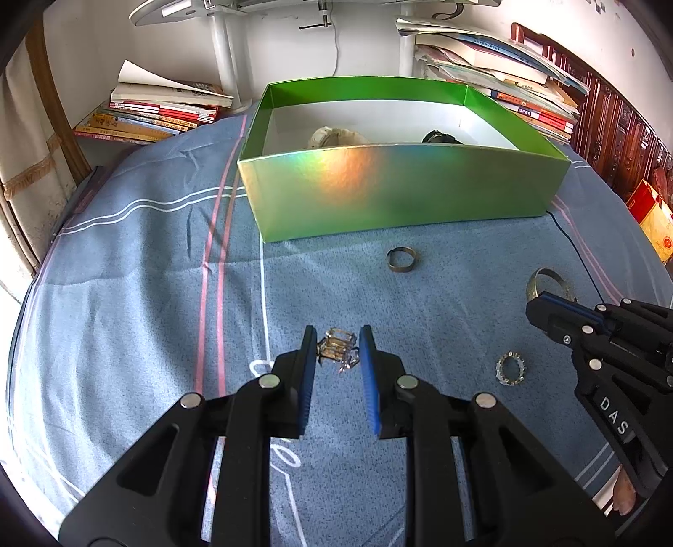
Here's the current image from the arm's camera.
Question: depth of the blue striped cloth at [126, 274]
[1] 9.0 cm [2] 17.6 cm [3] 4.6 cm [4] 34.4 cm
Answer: [2] 17.6 cm

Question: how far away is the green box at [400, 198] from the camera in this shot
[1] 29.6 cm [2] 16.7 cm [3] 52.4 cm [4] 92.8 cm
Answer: [2] 16.7 cm

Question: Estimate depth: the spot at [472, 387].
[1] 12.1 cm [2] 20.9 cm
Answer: [1] 12.1 cm

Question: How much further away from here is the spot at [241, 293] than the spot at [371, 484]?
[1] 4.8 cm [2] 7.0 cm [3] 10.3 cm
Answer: [2] 7.0 cm

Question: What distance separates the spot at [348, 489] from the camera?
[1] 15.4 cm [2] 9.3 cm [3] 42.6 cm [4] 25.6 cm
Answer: [2] 9.3 cm

